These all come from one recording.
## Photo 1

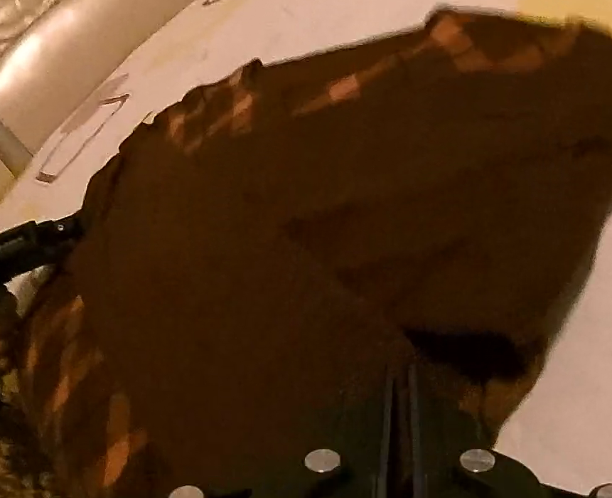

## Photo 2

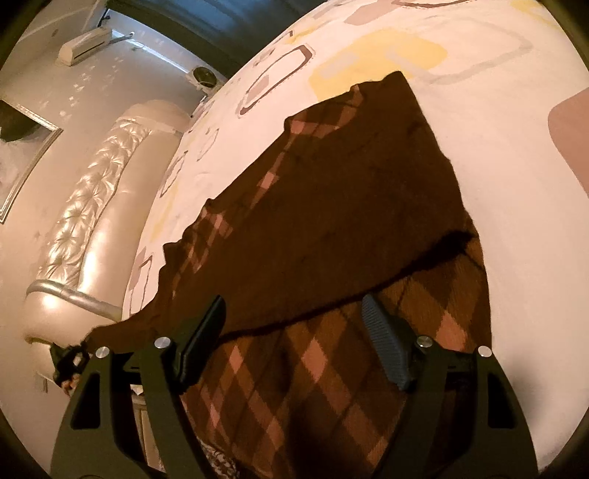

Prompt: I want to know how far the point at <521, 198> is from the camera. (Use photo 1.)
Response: Roughly 13.5 cm

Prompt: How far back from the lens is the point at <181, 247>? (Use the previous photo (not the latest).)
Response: Roughly 23.1 cm

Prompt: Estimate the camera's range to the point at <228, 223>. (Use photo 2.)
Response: Roughly 26.9 cm

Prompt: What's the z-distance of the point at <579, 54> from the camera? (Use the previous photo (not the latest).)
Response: Roughly 16.7 cm

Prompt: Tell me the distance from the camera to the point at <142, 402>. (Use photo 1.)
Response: Roughly 18.3 cm

